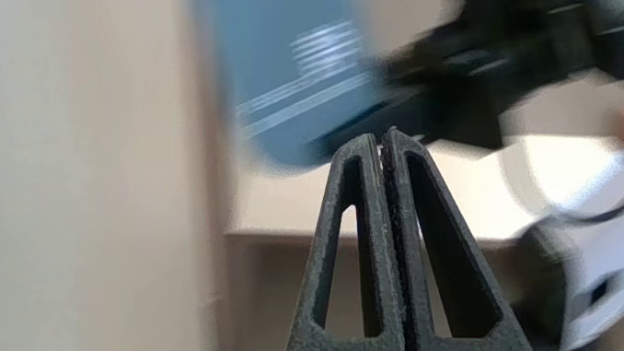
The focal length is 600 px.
I want to know how far the spot at (379, 4) is from the camera. I need it in inches. Around 46.0 in.
what depth is the spot at (490, 177) at
I need it in inches. 42.4 in or so.
Where along the depth axis is the spot at (250, 193), counting from the camera (inches)? 42.9 in or so.
What depth does the camera see the spot at (577, 223) at (inches)? Roughly 17.2 in.
How much more distant from the viewpoint is the spot at (406, 25) than the spot at (557, 295) (inches)? It's 28.9 in farther away.
What depth would a depth sensor at the camera report for the spot at (597, 98) (inches)? About 48.7 in from the camera.
The spot at (406, 25) to the spot at (577, 223), how far (inches)? It comes to 32.0 in.
